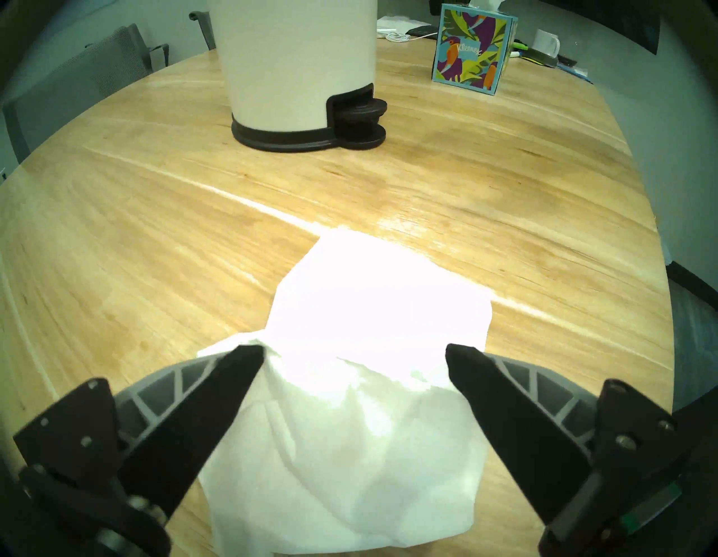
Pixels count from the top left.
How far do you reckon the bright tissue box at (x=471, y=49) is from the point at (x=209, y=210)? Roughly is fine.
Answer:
0.46 m
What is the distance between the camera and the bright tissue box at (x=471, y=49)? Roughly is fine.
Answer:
0.37 m
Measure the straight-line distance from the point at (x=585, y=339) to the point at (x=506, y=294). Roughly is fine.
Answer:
0.06 m
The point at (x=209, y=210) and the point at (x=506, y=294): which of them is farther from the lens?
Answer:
the point at (x=209, y=210)
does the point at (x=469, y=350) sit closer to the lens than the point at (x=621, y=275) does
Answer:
yes
